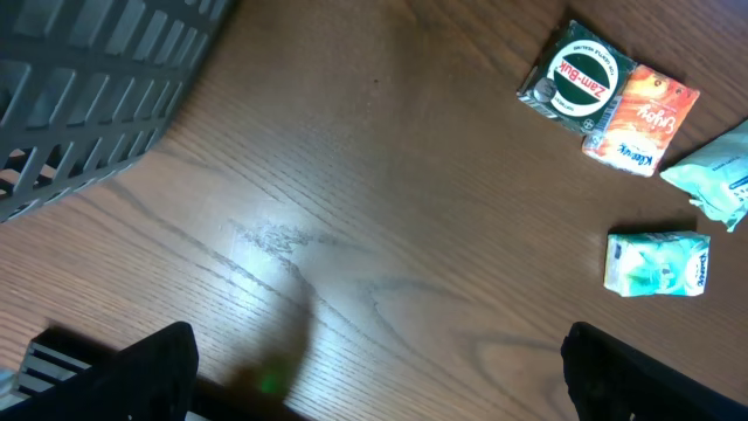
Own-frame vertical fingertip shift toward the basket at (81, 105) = up
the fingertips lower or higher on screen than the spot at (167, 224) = lower
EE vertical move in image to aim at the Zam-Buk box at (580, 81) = up
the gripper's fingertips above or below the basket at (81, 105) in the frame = below
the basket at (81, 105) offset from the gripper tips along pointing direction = 107mm
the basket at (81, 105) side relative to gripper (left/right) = left
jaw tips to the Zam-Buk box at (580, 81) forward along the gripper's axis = 233mm
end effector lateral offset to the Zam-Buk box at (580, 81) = right 156mm
